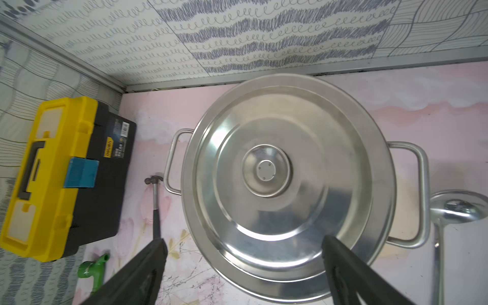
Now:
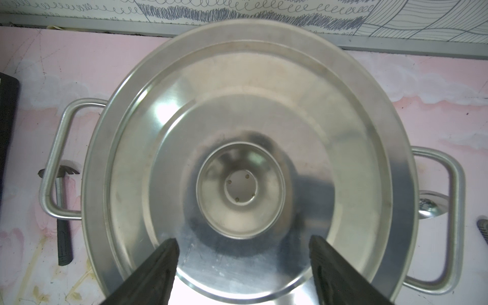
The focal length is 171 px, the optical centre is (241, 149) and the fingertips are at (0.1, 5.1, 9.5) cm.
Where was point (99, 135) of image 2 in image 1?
[190, 148]
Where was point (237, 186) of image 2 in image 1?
[263, 170]
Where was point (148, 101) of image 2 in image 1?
[214, 127]
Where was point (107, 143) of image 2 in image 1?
[194, 152]
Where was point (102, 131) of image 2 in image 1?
[191, 145]
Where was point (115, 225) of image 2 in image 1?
[198, 196]
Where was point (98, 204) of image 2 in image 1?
[189, 185]
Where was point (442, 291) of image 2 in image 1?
[415, 245]
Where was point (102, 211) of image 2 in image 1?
[190, 189]
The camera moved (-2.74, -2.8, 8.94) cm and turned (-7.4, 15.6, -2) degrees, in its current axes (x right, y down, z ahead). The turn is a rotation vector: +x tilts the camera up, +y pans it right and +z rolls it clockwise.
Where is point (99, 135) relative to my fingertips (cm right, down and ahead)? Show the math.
Same point in image 1: (190, 148)
Lens distortion: small
With the camera's turn undone = (190, 148) rotated by (7.4, -15.6, 2) degrees = (133, 121)
Shift in x = 133 − 99 = 34 px
Pixels from centre = 133 − 241 = -108 px
Depth = (focal length × move right − pixels from centre × move ahead) ÷ shift = (171 × (-2.74) − (-108) × 8.94) ÷ 34 = (-468.54 − (-965.52)) ÷ 34 = 496.98 ÷ 34 = 14.6 cm
Right of the camera = (x − centre x) × depth ÷ focal length = (99 − 241) × 14.6 ÷ 171 = -12.1 cm
Down from the camera = (y − centre y) × depth ÷ focal length = (135 − 149) × 14.6 ÷ 171 = -1.2 cm
From the fingertips = (right, down, depth) − fingertips = (-12.1, -1.2, 14.6) − (0.1, 5.1, 9.5) = (-12.2, -6.3, 5.1) cm
Between the fingers? no
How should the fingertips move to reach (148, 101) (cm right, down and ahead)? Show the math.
Same point in image 1: (214, 127)
Lens distortion: small
With the camera's turn undone = (214, 127) rotated by (7.4, -15.6, 2) degrees = (163, 99)
Shift in x = 163 − 148 = 15 px
Pixels from centre = 163 − 241 = -78 px
Depth = (focal length × move right − pixels from centre × move ahead) ÷ shift = (171 × (-2.74) − (-78) × 8.94) ÷ 15 = (-468.54 − (-697.32)) ÷ 15 = 228.78 ÷ 15 = 15.3 cm
Right of the camera ≈ -8.4 cm
Down from the camera ≈ -3.9 cm
From the fingertips = (right, down, depth) − fingertips = (-8.4, -3.9, 15.3) − (0.1, 5.1, 9.5) = (-8.5, -9.0, 5.8) cm
Between the fingers? no
